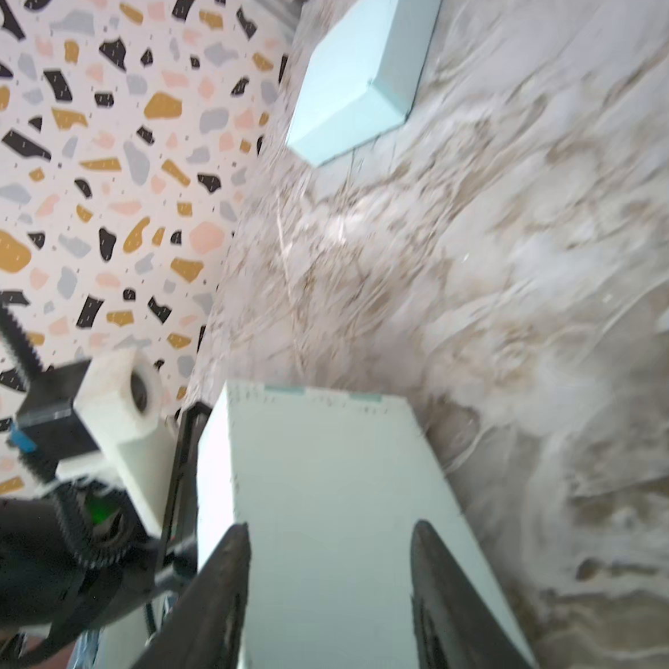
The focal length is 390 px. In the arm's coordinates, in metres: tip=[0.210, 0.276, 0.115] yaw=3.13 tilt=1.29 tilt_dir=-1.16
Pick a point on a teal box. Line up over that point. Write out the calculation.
Teal box: pixel (365, 63)
Spot straight below the gripper: (545, 560)
Gap right in the picture ≈ -0.007 m
Gap up in the picture ≈ 0.305 m
Picture right, in the arm's axes = (cos(yaw), sin(yaw)) = (cos(3.13), sin(3.13)) = (-1.000, 0.012)
Picture up, in the arm's axes = (-sin(yaw), cos(yaw)) = (-0.012, -1.000)
Move = gap right × picture right + gap up × picture up = -0.007 × (-1.000, 0.012) + 0.305 × (-0.012, -1.000) = (0.003, -0.305) m
Target = tip + move = (0.210, 0.276) + (0.003, -0.305) = (0.213, -0.029) m
Length of the move = √(0.003² + (-0.305)²) = 0.305 m
Lined up before moving (within 0.02 m)? 0.305 ≥ 0.02, so no
